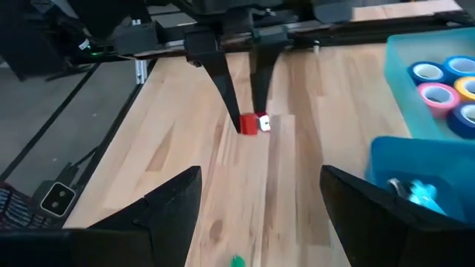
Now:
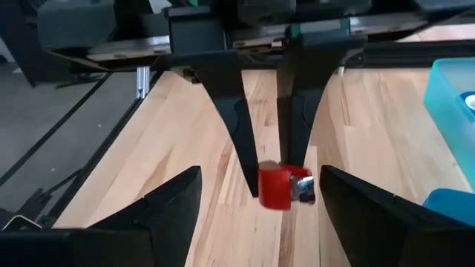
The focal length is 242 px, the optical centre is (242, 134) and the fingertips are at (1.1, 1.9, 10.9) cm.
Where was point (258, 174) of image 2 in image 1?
[240, 118]
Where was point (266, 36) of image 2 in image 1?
[240, 37]
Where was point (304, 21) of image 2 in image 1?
[263, 27]
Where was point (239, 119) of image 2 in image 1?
[227, 87]
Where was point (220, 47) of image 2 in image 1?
[214, 47]
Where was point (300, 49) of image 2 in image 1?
[260, 45]
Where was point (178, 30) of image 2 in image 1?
[190, 39]
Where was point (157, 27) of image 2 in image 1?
[176, 35]
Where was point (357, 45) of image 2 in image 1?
[288, 43]
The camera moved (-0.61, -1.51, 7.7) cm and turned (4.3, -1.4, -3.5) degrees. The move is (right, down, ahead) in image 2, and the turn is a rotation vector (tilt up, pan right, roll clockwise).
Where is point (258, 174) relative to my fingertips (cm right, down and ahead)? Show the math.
In image 1: (240, 118)
Lens distortion: small
With the camera's turn undone = (240, 118) rotated by (-4.3, 1.4, 3.5) degrees = (246, 136)
Parallax in y = 136 - 174 = -38 px
Pixels from centre = 136 - 134 = 2 px
Depth = (focal length × move down - pixels from centre × move ahead) / parallax = (242 × (-1.51) - 2 × 7.7) / (-38) = (-365.42 - 15.4) / (-38) = -380.82 / (-38) = 10.0 cm
Right of the camera = (x - centre x) × depth / focal length = (258 - 242) × 10.0 / 242 = 0.7 cm
Down from the camera = (y - centre y) × depth / focal length = (174 - 134) × 10.0 / 242 = 1.7 cm
Offset = (right, down, depth) - fingertips = (0.7, 1.7, 10.0) - (1.1, 1.9, 10.9) = (-0.4, -0.2, -0.9) cm
If I closed now, would that point be between the fingertips? yes
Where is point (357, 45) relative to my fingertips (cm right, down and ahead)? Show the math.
In image 1: (288, 43)
Lens distortion: small
With the camera's turn undone = (288, 43) rotated by (-4.3, 1.4, 3.5) degrees = (298, 66)
Parallax in x = 298 - 357 = -59 px
Pixels from centre = 298 - 242 = 56 px
Depth = (focal length × move right - pixels from centre × move ahead) / parallax = (242 × (-0.61) - 56 × 7.7) / (-59) = (-147.62 - 431.2) / (-59) = -578.82 / (-59) = 9.8 cm
Right of the camera = (x - centre x) × depth / focal length = (357 - 242) × 9.8 / 242 = 4.7 cm
Down from the camera = (y - centre y) × depth / focal length = (45 - 134) × 9.8 / 242 = -3.6 cm
Offset = (right, down, depth) - fingertips = (4.7, -3.6, 9.8) - (1.1, 1.9, 10.9) = (3.6, -5.5, -1.1) cm
If I closed now, would that point be between the fingertips? no
